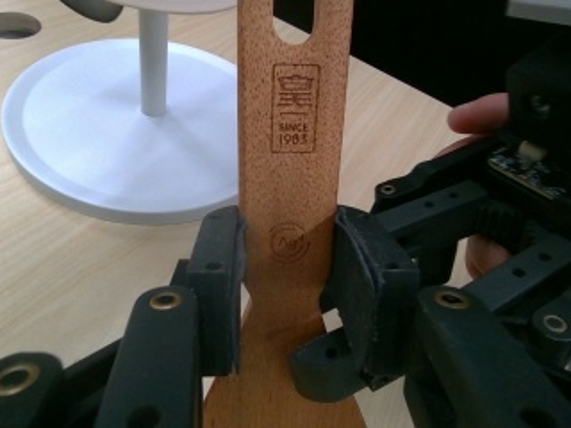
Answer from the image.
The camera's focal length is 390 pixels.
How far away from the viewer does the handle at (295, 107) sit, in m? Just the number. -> 0.090
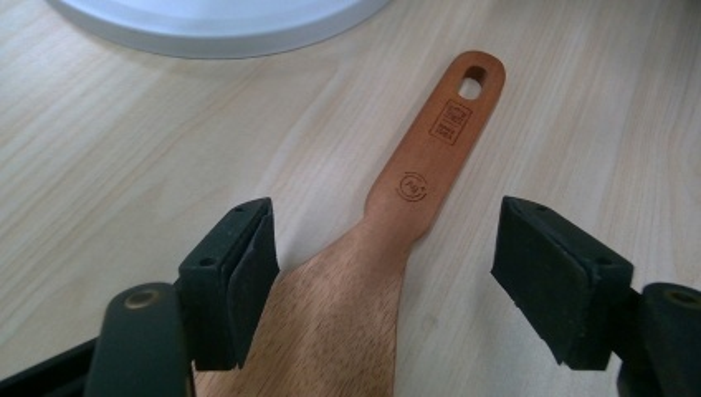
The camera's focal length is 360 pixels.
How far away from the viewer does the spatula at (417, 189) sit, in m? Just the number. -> 0.132
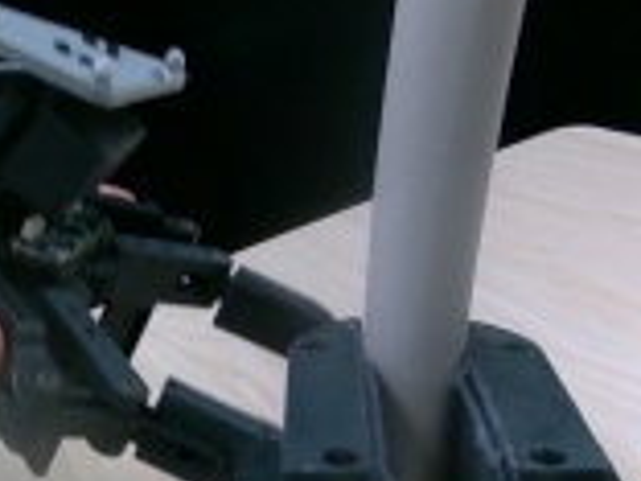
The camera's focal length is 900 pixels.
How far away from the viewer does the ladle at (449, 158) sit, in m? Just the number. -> 0.085
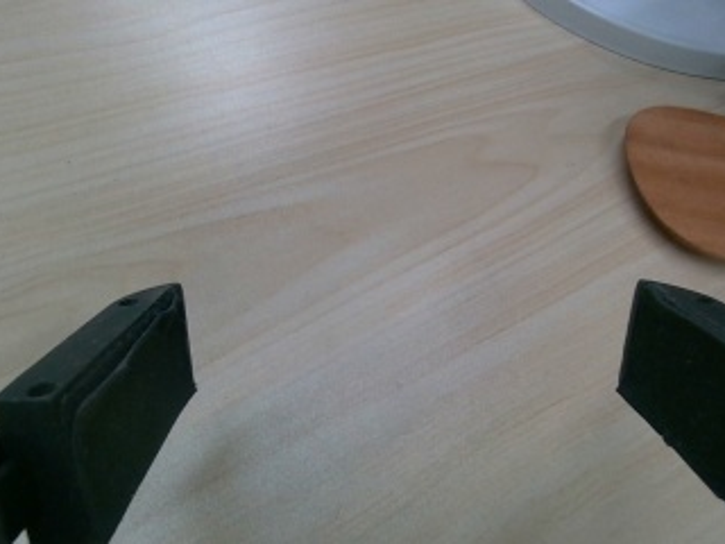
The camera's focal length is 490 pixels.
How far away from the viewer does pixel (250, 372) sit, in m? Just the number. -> 0.134
